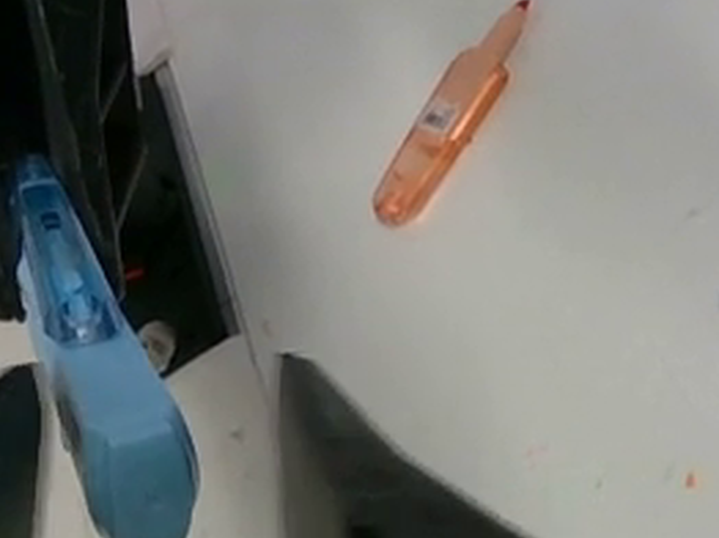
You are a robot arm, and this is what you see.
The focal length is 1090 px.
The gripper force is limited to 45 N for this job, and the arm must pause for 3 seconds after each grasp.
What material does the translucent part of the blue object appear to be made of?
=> Clear blue plastic
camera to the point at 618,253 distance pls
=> 424mm
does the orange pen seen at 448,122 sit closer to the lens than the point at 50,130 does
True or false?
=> false
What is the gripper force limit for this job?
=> The gripper force limit is 45 N.
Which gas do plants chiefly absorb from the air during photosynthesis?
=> Carbon dioxide
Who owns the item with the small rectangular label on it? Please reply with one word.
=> Unknown
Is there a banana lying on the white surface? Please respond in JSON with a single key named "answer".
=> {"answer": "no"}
